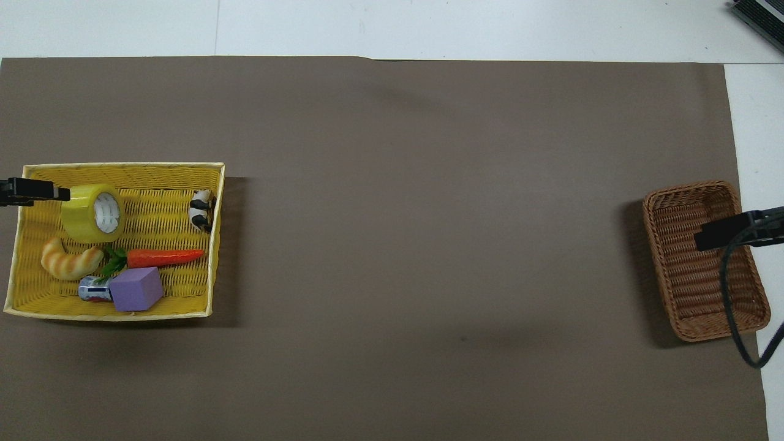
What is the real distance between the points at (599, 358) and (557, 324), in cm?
10.7
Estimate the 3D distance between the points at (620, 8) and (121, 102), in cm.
114.0
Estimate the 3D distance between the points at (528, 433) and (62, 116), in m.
1.179
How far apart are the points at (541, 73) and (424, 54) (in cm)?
26.3
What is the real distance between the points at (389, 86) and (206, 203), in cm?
45.1
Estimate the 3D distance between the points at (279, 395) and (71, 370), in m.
0.410
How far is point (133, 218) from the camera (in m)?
0.865
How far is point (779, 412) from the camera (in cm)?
83.2
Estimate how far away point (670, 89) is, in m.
0.928
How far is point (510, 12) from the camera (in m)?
0.961
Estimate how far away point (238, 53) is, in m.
0.928
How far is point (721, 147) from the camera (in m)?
0.907
